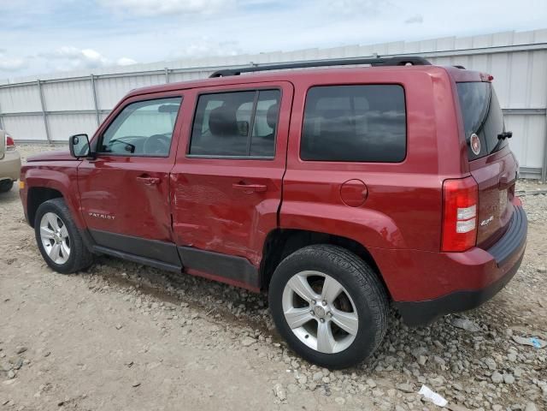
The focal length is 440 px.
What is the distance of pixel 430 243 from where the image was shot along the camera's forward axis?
2.34 m

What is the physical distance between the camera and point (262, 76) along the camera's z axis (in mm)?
3012

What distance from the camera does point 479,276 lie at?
233 cm

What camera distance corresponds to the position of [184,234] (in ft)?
11.0

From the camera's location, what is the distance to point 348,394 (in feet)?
8.59

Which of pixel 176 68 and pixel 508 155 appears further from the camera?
pixel 176 68

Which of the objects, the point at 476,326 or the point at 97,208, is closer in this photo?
the point at 476,326

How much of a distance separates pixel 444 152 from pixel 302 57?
356 inches

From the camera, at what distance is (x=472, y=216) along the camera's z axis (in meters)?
2.31

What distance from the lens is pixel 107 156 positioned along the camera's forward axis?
3850 millimetres

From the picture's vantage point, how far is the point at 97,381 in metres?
2.78

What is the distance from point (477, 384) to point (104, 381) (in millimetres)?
2295

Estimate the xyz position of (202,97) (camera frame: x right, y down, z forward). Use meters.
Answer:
(-0.53, -0.81, 3.30)

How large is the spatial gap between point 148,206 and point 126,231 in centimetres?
42

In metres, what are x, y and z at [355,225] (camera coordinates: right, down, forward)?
(0.46, 0.11, 2.49)

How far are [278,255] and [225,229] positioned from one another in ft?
1.36

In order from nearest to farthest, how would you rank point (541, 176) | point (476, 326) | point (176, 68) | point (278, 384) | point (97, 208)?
point (278, 384) < point (476, 326) < point (97, 208) < point (541, 176) < point (176, 68)

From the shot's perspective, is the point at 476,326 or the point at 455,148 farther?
the point at 476,326

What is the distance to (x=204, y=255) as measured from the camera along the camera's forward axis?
3.29 meters

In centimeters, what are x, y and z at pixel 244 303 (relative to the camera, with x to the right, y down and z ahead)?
(-25, 83, 375)

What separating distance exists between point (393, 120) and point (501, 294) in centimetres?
219

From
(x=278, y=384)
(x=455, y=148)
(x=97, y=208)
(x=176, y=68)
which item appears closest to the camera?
(x=455, y=148)

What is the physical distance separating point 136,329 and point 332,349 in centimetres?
156
